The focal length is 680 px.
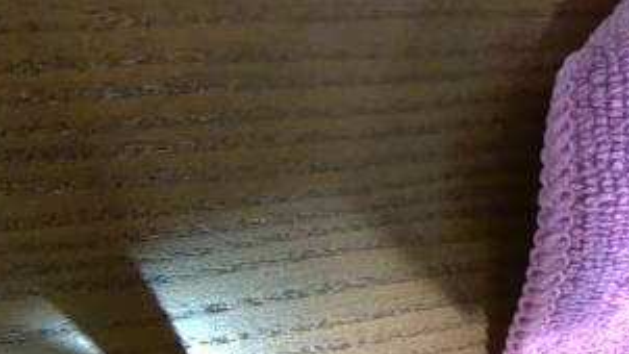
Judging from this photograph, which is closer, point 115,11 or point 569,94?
point 115,11

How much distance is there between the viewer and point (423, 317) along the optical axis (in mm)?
106

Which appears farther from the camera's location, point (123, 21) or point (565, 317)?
point (565, 317)

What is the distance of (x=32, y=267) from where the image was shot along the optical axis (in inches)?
3.27

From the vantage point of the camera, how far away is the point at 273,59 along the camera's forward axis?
8.3 cm

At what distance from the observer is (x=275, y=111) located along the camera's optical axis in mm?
86

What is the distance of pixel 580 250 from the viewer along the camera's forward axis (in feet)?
0.336

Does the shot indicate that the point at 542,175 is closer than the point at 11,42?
No

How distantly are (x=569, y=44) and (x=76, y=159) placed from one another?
6.9 centimetres

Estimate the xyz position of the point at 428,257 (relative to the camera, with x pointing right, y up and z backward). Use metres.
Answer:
(0.017, -0.012, -0.102)

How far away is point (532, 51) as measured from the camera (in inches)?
3.71

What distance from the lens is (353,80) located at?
8.7 cm

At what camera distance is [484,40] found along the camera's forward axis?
3.60 inches

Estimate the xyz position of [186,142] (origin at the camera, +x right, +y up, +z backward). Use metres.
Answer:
(-0.016, 0.004, -0.084)

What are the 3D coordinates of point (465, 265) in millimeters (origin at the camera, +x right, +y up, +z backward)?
(24, -14, -105)

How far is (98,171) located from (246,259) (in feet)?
0.075

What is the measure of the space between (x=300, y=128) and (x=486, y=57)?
28 mm

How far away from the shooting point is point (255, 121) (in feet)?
0.280

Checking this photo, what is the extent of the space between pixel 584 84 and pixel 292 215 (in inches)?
1.80

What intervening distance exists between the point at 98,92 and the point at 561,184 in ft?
0.215
